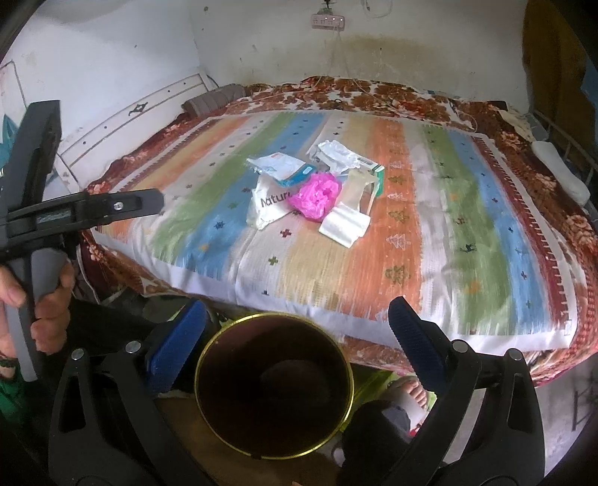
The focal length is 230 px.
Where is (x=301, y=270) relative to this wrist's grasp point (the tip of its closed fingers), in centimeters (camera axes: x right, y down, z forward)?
(0.7, 1.6, 22.2)

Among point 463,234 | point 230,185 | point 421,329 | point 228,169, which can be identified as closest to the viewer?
point 421,329

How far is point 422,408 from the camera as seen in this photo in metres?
0.36

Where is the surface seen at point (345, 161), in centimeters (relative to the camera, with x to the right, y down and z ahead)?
(9.8, -15.1, 43.7)

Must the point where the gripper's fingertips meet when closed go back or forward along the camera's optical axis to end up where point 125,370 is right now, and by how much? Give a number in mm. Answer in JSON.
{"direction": "back", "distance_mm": 78}

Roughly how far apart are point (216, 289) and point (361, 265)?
0.26 meters

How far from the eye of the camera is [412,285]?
0.31 m

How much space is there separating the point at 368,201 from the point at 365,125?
496 millimetres

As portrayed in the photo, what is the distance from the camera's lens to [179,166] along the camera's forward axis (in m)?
0.69

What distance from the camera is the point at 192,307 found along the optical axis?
9.9cm

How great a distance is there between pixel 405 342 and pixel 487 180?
65.9 centimetres

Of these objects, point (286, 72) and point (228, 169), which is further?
point (286, 72)

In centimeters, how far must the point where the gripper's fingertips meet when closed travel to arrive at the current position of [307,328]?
25.2

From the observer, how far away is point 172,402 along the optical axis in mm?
330

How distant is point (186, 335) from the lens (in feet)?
0.29

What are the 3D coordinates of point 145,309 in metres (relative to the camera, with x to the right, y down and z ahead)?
(-0.740, 0.357, 0.907)

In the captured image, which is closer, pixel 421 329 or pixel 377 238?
pixel 421 329

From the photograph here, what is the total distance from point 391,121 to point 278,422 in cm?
103.9

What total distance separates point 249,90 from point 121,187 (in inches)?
39.40

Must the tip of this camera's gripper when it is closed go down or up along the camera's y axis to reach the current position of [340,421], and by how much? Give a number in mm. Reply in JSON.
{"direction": "down", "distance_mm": 217}

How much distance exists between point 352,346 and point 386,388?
0.854ft

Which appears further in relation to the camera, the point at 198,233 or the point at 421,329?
the point at 198,233

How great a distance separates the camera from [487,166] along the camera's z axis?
52.3cm

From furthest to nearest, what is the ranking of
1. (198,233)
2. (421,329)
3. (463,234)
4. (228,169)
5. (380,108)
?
(380,108) > (228,169) > (198,233) > (463,234) > (421,329)

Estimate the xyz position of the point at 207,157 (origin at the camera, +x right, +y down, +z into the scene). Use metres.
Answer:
(-0.299, -0.263, 0.698)

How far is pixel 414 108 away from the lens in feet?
2.79

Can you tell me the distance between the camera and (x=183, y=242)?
17.07 inches
